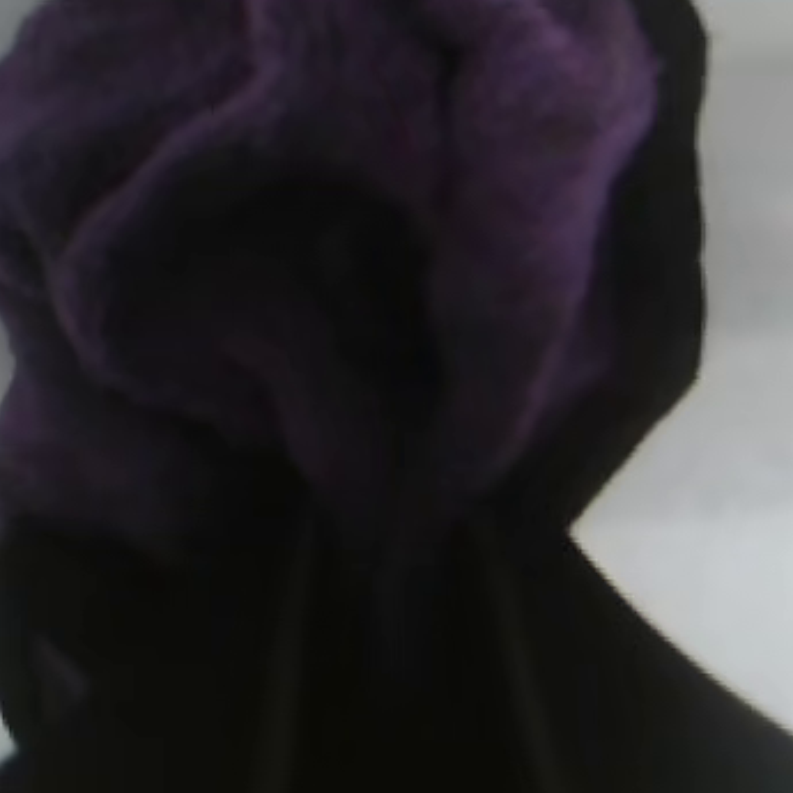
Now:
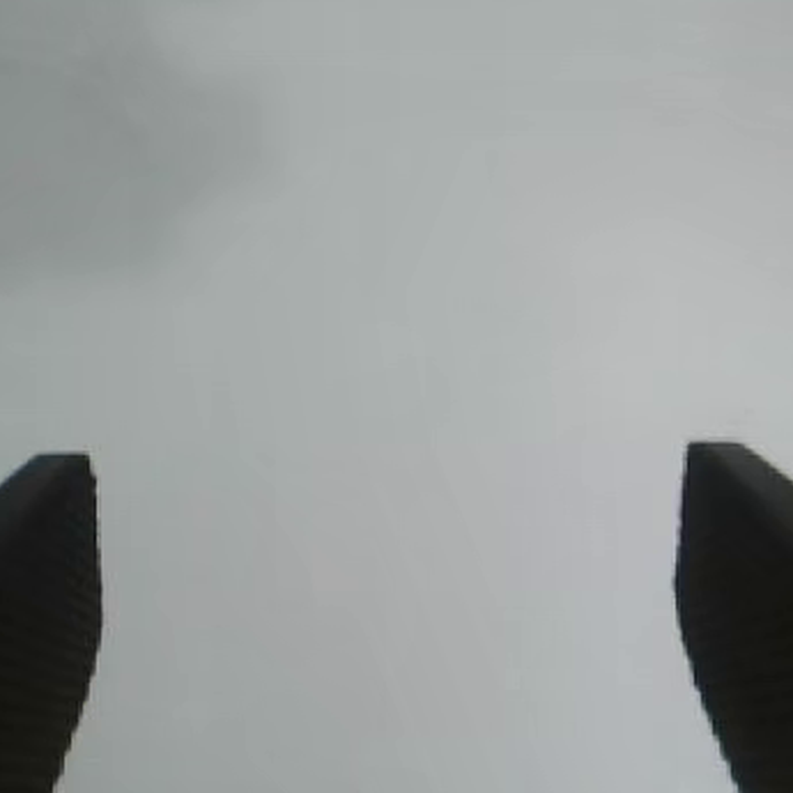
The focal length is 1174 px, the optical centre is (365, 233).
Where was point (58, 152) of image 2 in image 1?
out of view
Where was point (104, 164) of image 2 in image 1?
out of view
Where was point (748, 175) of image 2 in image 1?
out of view
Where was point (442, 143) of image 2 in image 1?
out of view
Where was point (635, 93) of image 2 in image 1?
out of view
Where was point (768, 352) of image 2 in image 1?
out of view
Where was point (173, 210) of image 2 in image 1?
out of view
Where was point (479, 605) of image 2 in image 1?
out of view
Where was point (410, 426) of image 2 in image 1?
out of view
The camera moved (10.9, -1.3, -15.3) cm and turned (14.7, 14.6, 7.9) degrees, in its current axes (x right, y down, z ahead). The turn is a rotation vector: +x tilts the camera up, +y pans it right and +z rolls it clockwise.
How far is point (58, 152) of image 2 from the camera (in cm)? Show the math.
Same point in image 1: out of view, so can't triangulate
Depth by eye ≈ 27.0 cm
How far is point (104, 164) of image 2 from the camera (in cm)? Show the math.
Same point in image 1: out of view, so can't triangulate
Depth by eye ≈ 27.0 cm
